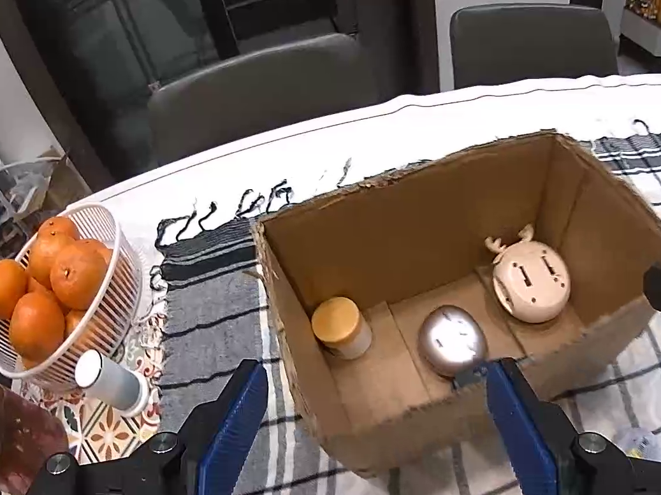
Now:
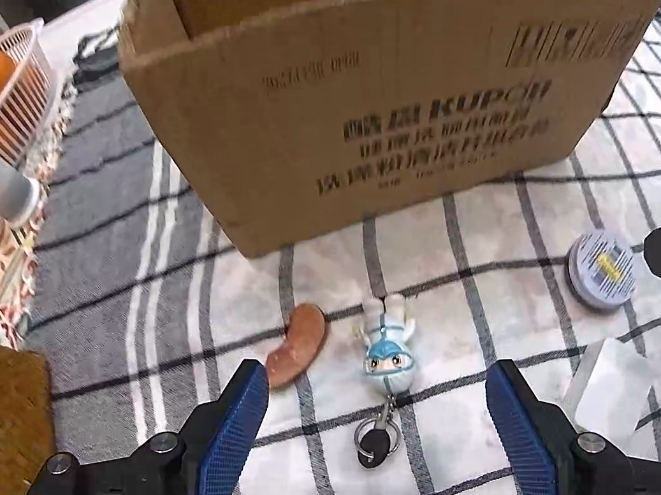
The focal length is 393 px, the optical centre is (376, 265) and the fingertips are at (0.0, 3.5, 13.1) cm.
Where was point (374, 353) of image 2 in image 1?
out of view
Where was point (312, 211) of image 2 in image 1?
[410, 442]
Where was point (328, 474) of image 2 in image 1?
out of view
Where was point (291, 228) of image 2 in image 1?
[396, 456]
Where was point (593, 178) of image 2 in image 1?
[629, 376]
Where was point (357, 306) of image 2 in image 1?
out of view
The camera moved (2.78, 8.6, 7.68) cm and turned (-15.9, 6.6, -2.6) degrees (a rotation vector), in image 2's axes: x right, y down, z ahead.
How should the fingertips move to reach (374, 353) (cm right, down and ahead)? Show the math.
In image 1: out of view, so can't triangulate
Depth ~ 18.8 cm
Right of the camera = (x - centre x) * depth / focal length = (374 - 376) * 18.8 / 393 = -0.1 cm
Down from the camera = (y - centre y) * depth / focal length = (353 - 265) * 18.8 / 393 = 4.2 cm
Offset = (right, down, depth) - fingertips = (-0.1, 4.2, 18.8) - (0.0, 3.5, 13.1) = (-0.1, 0.7, 5.7) cm
Between the fingers? no
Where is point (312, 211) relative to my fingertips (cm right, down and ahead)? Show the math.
In image 1: (410, 442)
Lens distortion: too large to triangulate
Depth ~ 20.0 cm
Right of the camera = (x - centre x) * depth / focal length = (312 - 376) * 20.0 / 393 = -3.3 cm
Down from the camera = (y - centre y) * depth / focal length = (211 - 265) * 20.0 / 393 = -2.7 cm
Offset = (right, down, depth) - fingertips = (-3.3, -2.7, 20.0) - (0.0, 3.5, 13.1) = (-3.3, -6.2, 6.9) cm
Between the fingers? no
